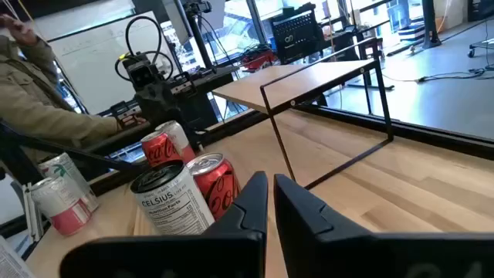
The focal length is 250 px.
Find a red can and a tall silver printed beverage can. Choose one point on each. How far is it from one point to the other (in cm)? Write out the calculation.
Red can: pixel (158, 147), depth ≈ 54.0 cm
Tall silver printed beverage can: pixel (59, 167), depth ≈ 54.6 cm
Difference across the image ≈ 22.8 cm
Depth difference = 54.6 − 54.0 = 0.6 cm
Straight-line distance = √(difference across the image² + depth difference²) = √(22.8² + 0.6²) = 22.8 cm
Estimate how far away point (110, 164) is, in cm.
67.7
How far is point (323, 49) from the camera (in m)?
2.62
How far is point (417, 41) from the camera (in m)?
4.08
